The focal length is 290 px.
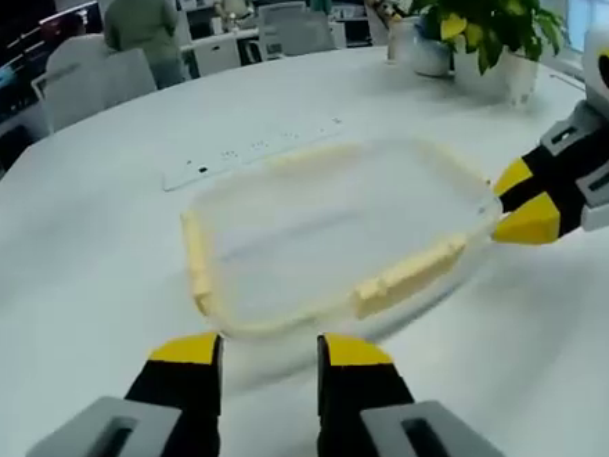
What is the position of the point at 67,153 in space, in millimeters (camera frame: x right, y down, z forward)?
(-514, -153, 466)

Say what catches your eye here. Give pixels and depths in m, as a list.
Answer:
- white pot [503,82]: 0.429 m

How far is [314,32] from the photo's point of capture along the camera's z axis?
2.219 m

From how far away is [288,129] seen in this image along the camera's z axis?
404 mm

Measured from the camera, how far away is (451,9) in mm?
367

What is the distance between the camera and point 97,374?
148mm

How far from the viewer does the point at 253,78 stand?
68.5cm

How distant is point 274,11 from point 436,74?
88.96 inches

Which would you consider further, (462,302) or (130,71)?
(130,71)

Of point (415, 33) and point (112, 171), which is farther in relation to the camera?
point (415, 33)

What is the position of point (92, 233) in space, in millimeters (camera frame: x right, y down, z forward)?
(-233, 11, 262)

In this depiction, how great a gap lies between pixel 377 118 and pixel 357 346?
15.38 inches

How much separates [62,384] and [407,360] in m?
0.238

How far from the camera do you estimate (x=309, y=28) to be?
2.201 m

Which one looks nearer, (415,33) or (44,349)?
(44,349)

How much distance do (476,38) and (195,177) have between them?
0.522 m

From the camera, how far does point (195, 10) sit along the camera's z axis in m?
3.957

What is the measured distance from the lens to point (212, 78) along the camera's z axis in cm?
75.1
